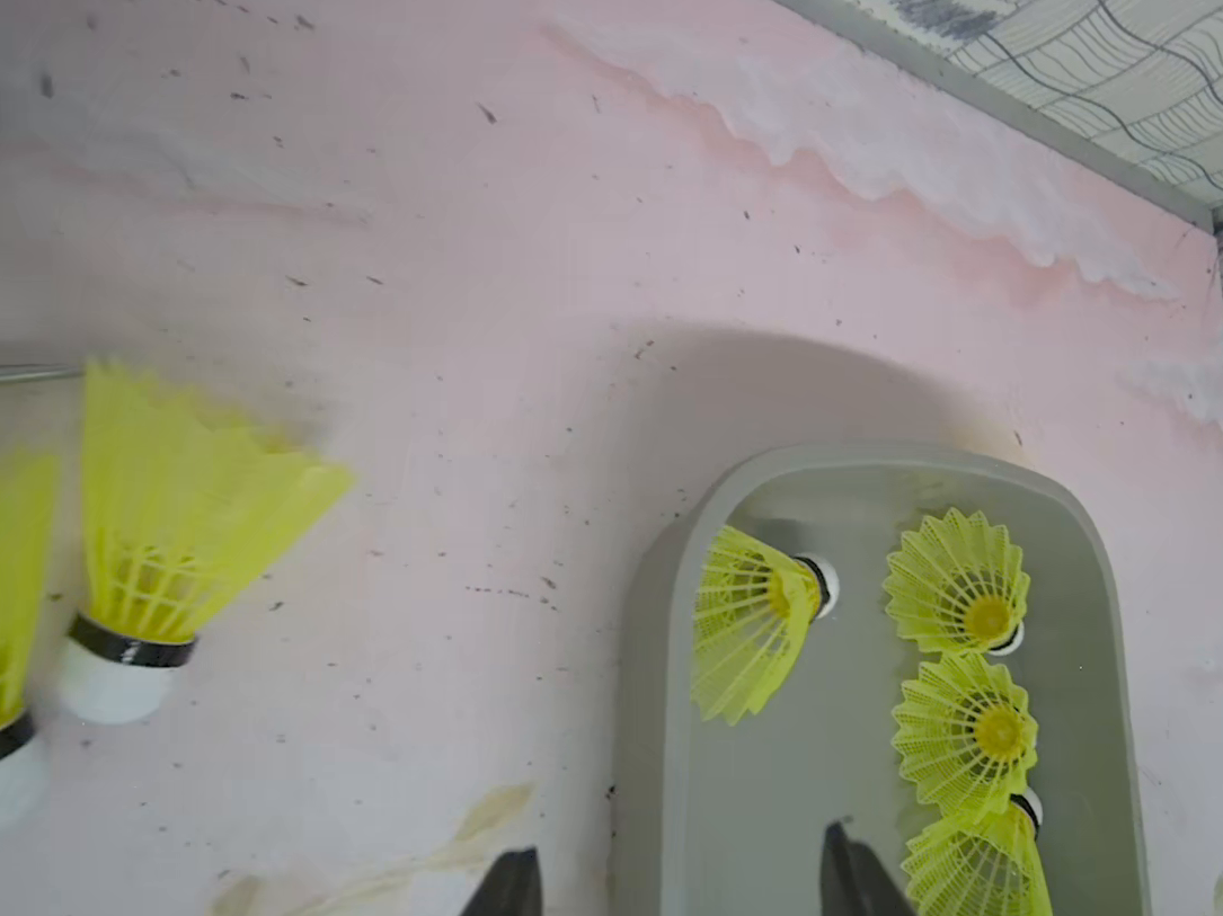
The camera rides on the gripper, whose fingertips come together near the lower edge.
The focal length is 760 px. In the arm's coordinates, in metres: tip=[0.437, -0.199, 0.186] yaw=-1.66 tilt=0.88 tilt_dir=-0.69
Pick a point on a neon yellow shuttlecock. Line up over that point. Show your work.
Neon yellow shuttlecock: at (959, 583)
Spot straight below the gripper: (371, 750)
Gap right in the picture ≈ 0.243 m
Gap up in the picture ≈ 0.054 m
Picture right, in the arm's axes = (cos(yaw), sin(yaw)) = (cos(-1.66), sin(-1.66)) = (-0.089, -0.996)
Picture up, in the arm's axes = (-sin(yaw), cos(yaw)) = (0.996, -0.089)
Move = gap right × picture right + gap up × picture up = 0.243 × (-0.089, -0.996) + 0.054 × (0.996, -0.089) = (0.032, -0.247) m
Goal = tip + move = (0.437, -0.199) + (0.032, -0.247) = (0.469, -0.446) m
Distance to move = √(0.032² + (-0.247)²) = 0.249 m
Lined up before the move (within 0.02 m)? 0.249 ≥ 0.02, so no
